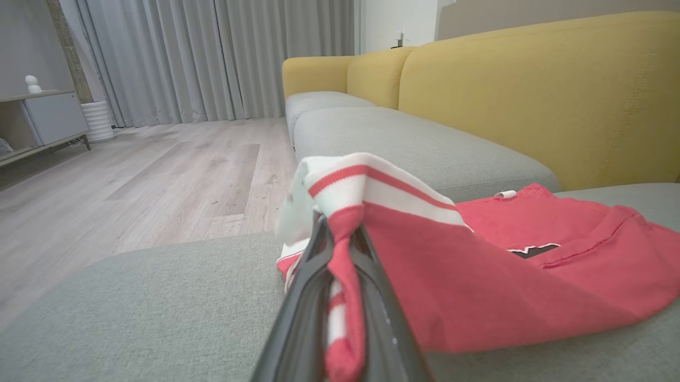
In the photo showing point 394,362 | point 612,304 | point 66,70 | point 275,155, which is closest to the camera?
point 394,362

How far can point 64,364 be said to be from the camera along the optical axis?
17.2 cm

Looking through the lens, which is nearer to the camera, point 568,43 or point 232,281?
point 232,281

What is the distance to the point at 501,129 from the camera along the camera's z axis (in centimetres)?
78.1

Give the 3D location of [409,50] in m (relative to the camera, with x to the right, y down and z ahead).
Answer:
(0.383, -0.829, 1.400)

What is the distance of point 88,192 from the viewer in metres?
1.327

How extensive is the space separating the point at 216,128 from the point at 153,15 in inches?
52.68

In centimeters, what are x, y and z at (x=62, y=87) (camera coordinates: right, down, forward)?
(-240.9, -100.1, 212.5)

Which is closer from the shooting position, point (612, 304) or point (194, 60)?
point (612, 304)

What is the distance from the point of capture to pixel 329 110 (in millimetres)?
1277

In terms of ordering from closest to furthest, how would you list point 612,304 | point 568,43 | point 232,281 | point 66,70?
1. point 612,304
2. point 232,281
3. point 568,43
4. point 66,70

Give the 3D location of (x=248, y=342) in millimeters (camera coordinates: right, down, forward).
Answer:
(-64, 99, 181)

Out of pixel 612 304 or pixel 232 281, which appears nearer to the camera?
pixel 612 304

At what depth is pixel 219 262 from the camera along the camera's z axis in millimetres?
273

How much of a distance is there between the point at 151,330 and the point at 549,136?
850 mm

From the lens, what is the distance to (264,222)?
3.407 feet

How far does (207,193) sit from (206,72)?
236.0 cm

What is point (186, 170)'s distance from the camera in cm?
160.8

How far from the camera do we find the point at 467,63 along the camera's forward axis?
0.914 metres

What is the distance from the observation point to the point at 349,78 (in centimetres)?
237.7

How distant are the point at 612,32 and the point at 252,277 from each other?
0.827 meters

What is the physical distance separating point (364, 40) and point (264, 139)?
1.650m

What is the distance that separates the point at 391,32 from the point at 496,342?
2.506 m
